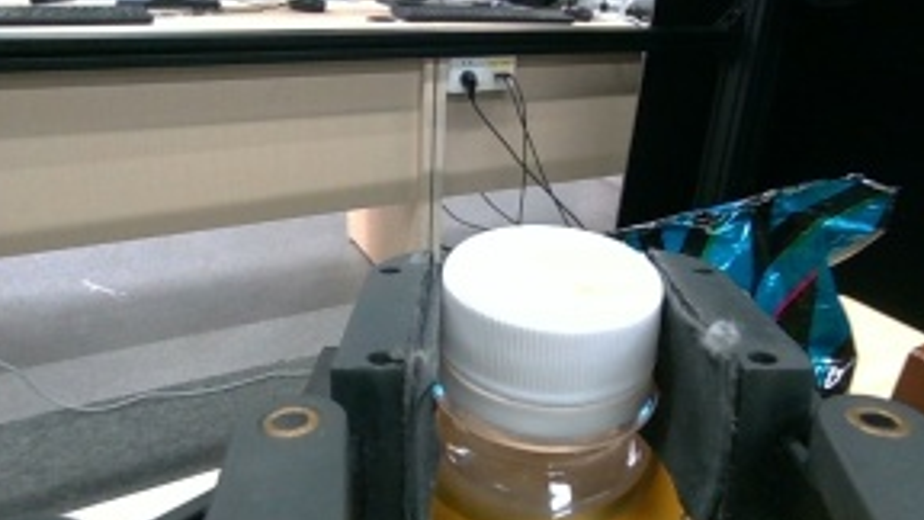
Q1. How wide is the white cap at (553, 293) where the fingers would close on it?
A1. 0.025m

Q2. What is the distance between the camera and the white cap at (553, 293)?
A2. 0.083m

